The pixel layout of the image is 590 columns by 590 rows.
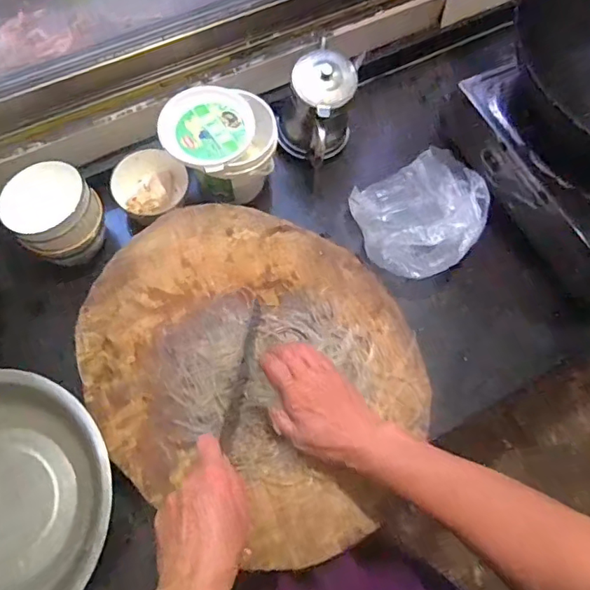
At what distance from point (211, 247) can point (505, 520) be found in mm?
417

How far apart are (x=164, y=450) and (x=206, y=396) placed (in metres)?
0.07

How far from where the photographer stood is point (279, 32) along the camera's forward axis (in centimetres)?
73.5

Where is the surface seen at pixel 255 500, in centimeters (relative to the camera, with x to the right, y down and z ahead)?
(-4.6, 21.2, 56.5)

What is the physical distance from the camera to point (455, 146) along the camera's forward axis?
2.694 ft

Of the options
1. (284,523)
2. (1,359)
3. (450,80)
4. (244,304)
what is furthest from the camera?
(450,80)

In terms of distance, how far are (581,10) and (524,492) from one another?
67.8 cm

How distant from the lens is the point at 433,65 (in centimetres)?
84.1

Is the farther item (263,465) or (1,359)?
(1,359)

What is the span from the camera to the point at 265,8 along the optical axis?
70.6 cm

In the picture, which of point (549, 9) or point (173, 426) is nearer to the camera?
point (173, 426)

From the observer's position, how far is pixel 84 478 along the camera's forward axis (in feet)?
2.03

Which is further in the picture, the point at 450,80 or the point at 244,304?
the point at 450,80

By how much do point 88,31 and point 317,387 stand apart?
59.6 cm

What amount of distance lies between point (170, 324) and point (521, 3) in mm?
695

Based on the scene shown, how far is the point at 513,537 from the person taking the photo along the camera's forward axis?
413 millimetres

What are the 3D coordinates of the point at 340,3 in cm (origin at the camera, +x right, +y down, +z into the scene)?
(6.7, -44.5, 74.8)

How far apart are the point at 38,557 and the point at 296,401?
35.6cm

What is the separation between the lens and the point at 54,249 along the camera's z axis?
2.090ft

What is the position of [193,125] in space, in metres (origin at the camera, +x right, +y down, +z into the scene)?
(-0.138, -0.228, 0.659)

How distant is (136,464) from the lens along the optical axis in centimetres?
57.5

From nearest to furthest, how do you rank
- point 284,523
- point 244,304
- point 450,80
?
point 284,523
point 244,304
point 450,80

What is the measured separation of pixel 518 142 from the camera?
736 millimetres
